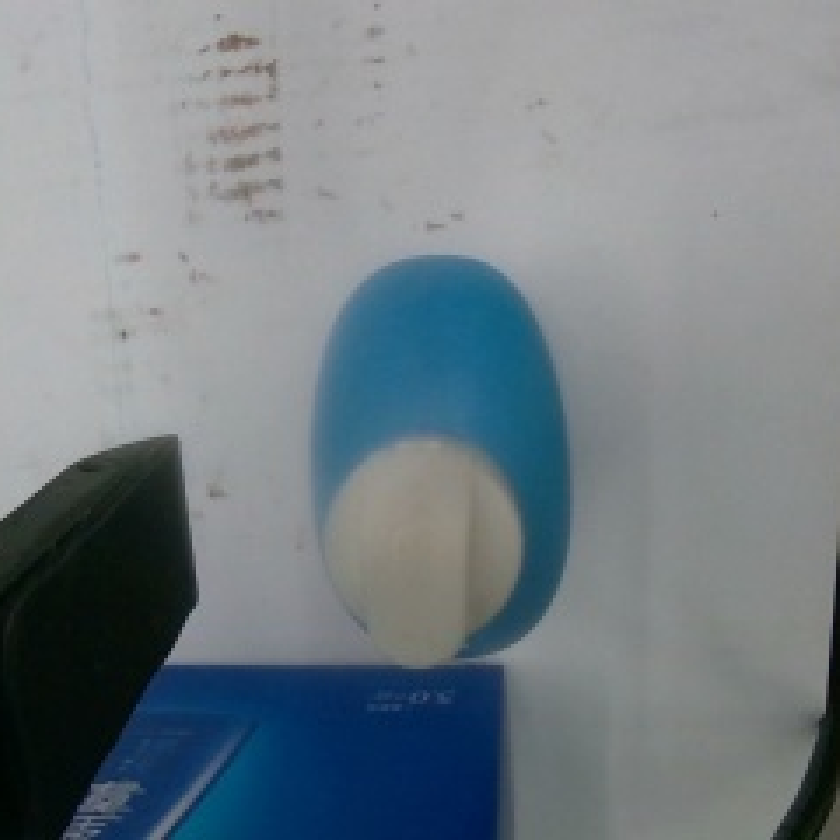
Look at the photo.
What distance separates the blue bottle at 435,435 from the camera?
Somewhere near 0.134 m.

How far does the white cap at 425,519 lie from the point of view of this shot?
Roughly 0.119 m.

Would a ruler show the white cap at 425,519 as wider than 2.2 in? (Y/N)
N

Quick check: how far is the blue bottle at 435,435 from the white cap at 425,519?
0.020 m or so.

